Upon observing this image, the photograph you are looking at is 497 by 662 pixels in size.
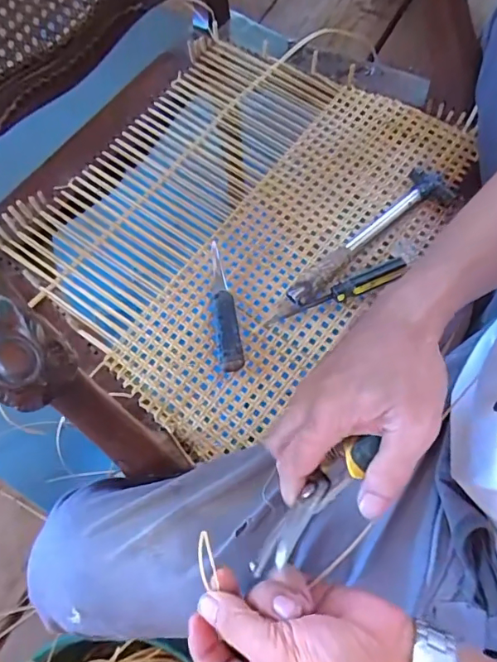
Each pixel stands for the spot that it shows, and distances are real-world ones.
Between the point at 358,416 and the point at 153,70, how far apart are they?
0.60m

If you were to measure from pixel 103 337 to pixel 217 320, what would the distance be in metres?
0.13

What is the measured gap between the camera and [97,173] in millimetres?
611

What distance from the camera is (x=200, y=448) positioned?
0.49 m

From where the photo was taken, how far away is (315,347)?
20.92 inches

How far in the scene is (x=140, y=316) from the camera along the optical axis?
1.792ft

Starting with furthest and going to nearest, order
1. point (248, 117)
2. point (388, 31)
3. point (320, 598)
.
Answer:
point (388, 31) → point (248, 117) → point (320, 598)

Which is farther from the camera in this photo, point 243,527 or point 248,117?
point 248,117

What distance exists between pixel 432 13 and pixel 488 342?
39.8 cm

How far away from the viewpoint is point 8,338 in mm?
265

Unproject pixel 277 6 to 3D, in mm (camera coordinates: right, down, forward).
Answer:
(92, -1016, 1528)

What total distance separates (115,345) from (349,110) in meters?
0.44

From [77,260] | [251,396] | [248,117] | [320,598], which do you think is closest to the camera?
[320,598]

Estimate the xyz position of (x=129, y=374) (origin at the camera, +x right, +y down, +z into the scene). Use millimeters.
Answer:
(-127, 47, 524)

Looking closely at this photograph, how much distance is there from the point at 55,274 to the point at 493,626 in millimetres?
537

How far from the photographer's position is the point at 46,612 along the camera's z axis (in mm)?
364

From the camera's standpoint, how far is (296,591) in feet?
1.00

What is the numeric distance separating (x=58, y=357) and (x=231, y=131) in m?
0.46

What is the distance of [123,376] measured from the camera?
1.715ft

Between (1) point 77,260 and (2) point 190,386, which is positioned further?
(1) point 77,260

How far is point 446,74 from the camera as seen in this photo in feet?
2.01

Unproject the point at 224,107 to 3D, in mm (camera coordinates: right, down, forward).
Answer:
(-31, -297, 651)

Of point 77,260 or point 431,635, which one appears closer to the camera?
point 431,635
